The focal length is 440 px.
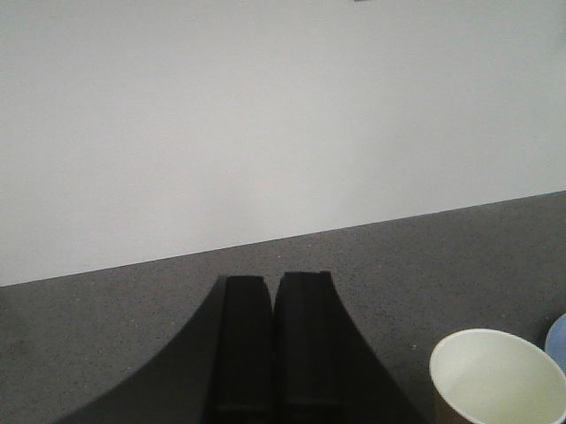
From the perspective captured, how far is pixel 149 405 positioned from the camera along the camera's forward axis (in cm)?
6.3

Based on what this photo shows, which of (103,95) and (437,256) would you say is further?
(437,256)

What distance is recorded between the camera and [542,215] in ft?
2.353

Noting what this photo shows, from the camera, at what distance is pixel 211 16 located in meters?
0.583

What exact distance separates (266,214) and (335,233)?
0.398ft

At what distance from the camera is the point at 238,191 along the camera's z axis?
696mm

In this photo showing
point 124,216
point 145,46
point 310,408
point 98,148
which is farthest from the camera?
point 124,216

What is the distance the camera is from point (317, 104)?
0.655 m

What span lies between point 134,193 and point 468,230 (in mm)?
527

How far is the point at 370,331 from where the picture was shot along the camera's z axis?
1.754 feet

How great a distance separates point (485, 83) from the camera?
0.678 m

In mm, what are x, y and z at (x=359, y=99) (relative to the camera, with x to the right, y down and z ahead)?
(130, -143, 660)

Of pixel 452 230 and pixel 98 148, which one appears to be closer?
pixel 98 148

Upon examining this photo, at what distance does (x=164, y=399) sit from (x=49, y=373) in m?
0.557

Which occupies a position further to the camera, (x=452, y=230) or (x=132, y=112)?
(x=452, y=230)

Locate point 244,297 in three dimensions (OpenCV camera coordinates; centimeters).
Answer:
(-0.7, 2.4, 10.0)

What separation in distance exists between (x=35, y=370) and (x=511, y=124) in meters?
0.766

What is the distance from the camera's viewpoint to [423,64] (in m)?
0.652

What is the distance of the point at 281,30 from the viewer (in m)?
0.604

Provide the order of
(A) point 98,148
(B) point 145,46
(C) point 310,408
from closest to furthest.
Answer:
(C) point 310,408
(B) point 145,46
(A) point 98,148

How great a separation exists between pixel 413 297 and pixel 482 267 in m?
0.121

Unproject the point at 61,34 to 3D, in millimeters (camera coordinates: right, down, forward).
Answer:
(-271, -205, 564)

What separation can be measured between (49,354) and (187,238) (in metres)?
0.251
